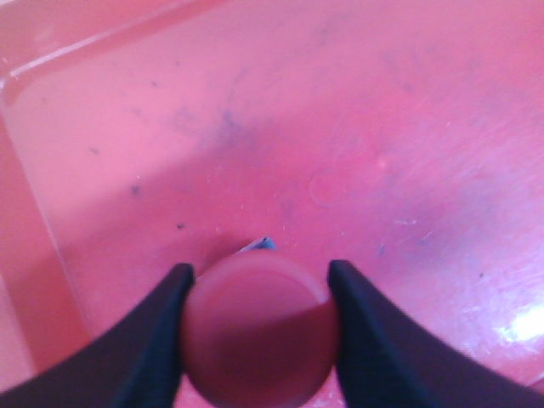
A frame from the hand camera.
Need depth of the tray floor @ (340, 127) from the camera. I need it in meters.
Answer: 0.198 m
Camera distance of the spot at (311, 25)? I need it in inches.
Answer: 8.2 in
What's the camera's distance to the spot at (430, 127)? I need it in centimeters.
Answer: 19.9 cm
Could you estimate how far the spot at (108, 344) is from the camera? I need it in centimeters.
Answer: 7.6 cm
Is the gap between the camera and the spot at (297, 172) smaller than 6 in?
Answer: No
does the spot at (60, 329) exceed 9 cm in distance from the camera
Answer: Yes
